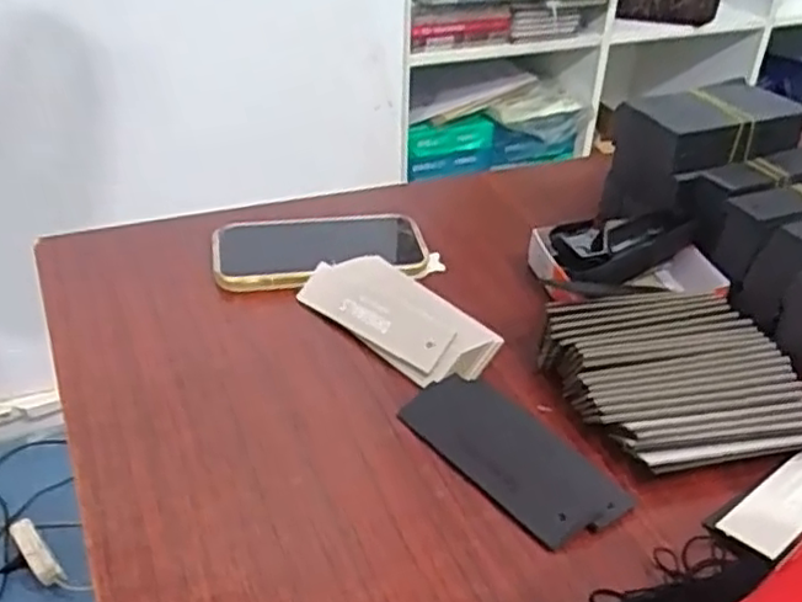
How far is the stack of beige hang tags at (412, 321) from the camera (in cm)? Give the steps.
Endpoints: (318, 265), (480, 374)
True size ~ 12.9 cm
Size in the image = sqrt((480 - 318)**2 + (374 - 265)**2) = 195 px
Focal length ~ 780 px
Depth = focal length * true size / size in the image = 780 * 12.9 / 195 = 51.6 cm
